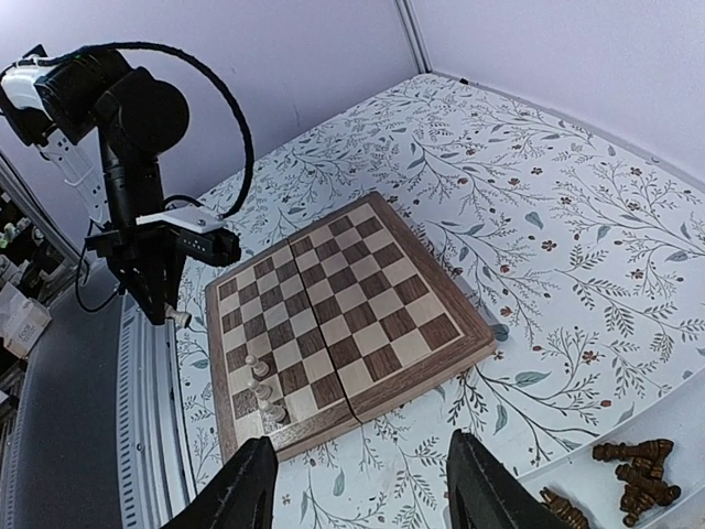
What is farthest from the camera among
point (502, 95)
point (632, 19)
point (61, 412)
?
point (502, 95)

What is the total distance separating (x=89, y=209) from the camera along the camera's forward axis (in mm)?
502

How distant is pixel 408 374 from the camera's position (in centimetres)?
32.0

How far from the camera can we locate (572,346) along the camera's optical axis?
300 mm

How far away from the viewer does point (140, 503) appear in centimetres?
33.0

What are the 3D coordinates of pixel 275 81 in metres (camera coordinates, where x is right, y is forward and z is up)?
(-0.180, 0.784, 0.415)

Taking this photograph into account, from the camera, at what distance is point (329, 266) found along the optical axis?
1.481 feet

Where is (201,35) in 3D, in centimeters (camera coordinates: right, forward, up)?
(-32.6, 65.5, 48.1)

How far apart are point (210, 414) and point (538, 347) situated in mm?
360

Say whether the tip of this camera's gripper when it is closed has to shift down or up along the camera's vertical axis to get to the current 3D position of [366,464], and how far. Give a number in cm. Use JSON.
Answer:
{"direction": "down", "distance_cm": 12.6}

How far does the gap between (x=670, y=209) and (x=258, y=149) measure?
0.833 m

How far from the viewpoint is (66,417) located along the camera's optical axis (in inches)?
18.60

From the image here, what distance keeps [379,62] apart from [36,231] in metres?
1.268

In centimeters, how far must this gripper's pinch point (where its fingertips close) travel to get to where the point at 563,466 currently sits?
24.2

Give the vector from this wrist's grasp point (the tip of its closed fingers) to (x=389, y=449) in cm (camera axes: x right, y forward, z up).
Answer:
(3.0, 21.0, -11.2)

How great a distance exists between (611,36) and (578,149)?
0.584 ft

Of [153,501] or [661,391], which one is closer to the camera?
[661,391]

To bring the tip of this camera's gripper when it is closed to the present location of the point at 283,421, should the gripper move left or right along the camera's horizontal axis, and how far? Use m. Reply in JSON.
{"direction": "left", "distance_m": 0.068}

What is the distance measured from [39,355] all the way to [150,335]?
1.452 ft

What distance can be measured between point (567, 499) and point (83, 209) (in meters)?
1.028

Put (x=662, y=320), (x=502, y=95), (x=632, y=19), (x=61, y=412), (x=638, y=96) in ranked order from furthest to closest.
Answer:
(x=502, y=95), (x=61, y=412), (x=638, y=96), (x=632, y=19), (x=662, y=320)

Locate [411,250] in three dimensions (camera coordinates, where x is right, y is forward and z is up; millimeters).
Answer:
(65, 421, 13)

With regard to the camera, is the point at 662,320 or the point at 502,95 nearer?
the point at 662,320

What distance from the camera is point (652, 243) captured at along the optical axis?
32.7 centimetres

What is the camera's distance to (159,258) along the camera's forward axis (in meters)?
0.309

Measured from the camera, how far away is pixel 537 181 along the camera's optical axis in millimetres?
456

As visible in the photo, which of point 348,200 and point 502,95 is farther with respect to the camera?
point 502,95
